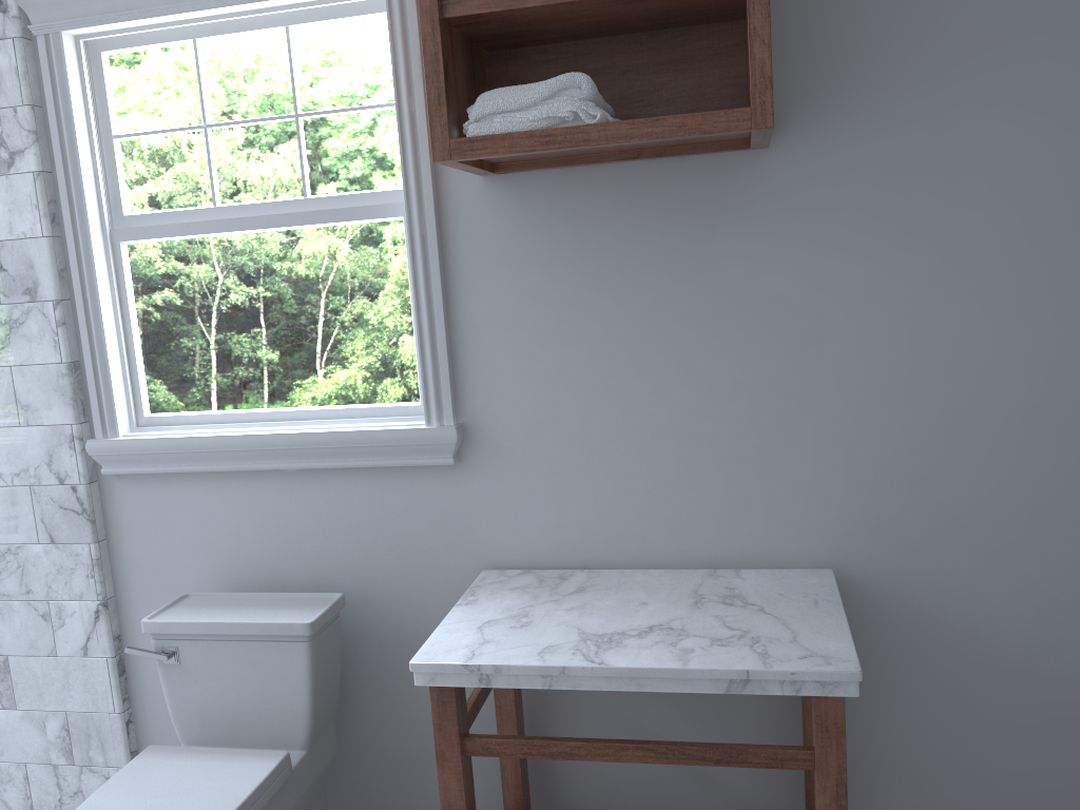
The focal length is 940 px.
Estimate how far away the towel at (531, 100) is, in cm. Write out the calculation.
Edges: (462, 126), (613, 109)
Physical span ≈ 30.9 cm
Span in pixels = √((613 - 462)² + (126 - 109)²) = 152 px
Distance from the camera = focal length · physical span / span in pixels = 940 · 30.9 / 152 = 191.1 cm
